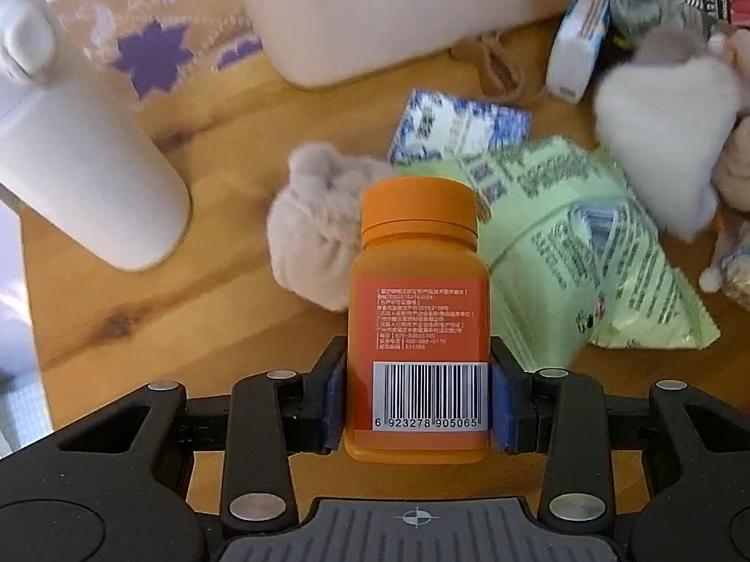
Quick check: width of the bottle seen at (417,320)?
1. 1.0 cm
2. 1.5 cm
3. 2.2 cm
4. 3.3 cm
4
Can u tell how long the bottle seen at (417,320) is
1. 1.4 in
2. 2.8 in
2
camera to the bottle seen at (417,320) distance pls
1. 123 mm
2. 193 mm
1
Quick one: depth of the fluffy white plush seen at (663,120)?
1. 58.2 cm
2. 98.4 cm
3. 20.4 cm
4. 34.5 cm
3
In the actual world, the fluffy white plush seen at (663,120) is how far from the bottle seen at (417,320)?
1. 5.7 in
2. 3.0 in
1
